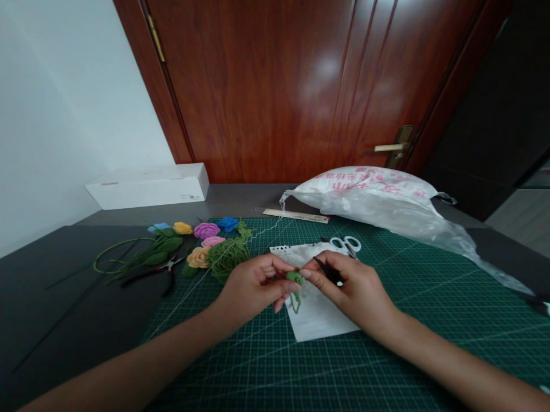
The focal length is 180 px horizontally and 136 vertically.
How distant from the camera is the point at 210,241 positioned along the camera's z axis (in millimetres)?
417

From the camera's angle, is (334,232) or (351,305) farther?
(334,232)

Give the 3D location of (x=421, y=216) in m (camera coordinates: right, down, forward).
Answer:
(0.236, 0.022, 0.302)

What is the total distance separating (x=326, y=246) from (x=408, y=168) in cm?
67.8

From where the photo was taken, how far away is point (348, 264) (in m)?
0.214

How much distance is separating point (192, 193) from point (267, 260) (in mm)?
521

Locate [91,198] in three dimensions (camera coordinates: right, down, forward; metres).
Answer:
(-0.637, -0.034, 0.606)

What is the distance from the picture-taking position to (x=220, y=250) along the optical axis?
34.1 cm

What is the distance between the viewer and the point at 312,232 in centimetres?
49.0

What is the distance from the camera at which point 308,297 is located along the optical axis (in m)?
0.308

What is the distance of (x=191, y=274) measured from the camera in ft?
1.166

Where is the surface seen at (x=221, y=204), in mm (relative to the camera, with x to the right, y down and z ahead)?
(-197, -6, 656)

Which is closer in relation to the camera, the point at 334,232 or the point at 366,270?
the point at 366,270

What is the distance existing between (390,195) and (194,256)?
42.7cm

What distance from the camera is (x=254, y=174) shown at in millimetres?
848

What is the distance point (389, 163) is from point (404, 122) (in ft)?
0.657

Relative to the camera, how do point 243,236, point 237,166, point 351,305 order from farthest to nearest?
1. point 237,166
2. point 243,236
3. point 351,305

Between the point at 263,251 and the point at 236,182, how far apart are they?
1.840ft

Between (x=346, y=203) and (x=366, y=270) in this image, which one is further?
(x=346, y=203)

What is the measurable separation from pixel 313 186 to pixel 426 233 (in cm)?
26.4

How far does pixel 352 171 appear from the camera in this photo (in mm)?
481

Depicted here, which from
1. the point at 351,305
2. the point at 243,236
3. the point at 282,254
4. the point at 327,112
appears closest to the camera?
the point at 351,305

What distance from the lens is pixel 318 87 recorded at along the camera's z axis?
614mm
